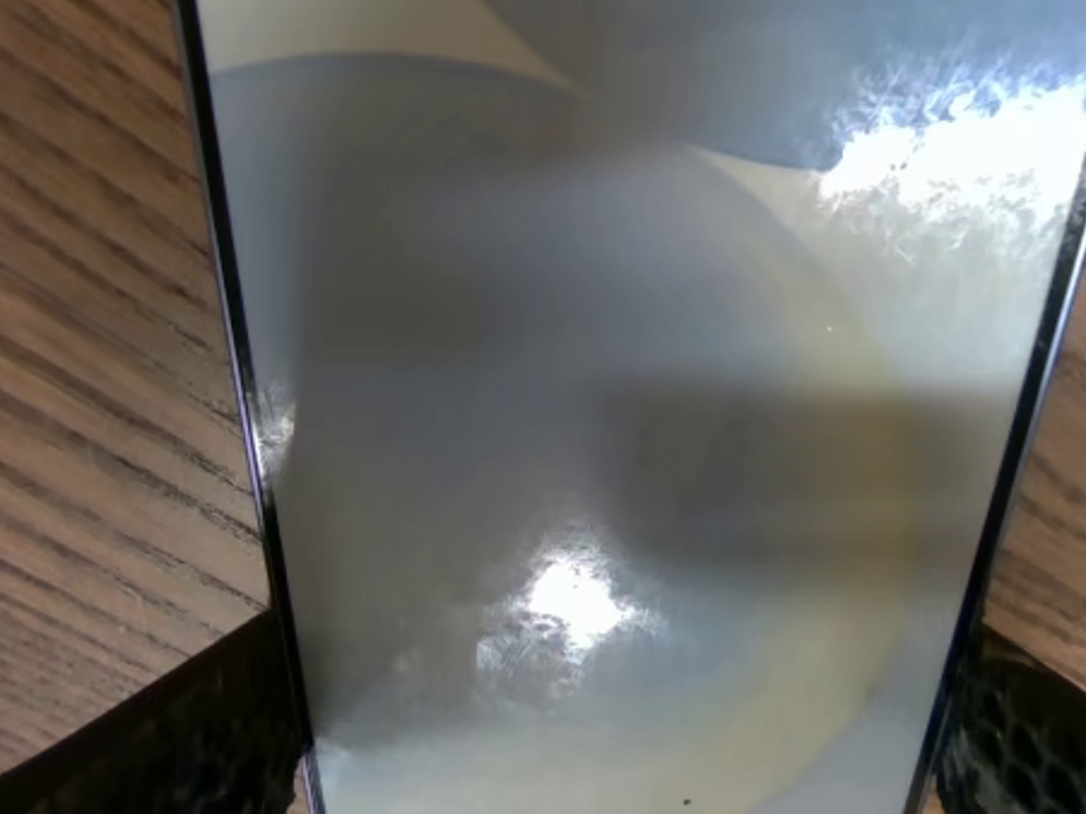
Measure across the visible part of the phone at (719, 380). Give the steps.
Real size ≈ 7.9 cm
Edges: (237, 380), (1043, 380)
Apparent size = 1043 − 237 = 806 px
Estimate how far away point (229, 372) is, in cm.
8.2
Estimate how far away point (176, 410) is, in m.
0.08
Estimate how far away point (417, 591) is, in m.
0.08
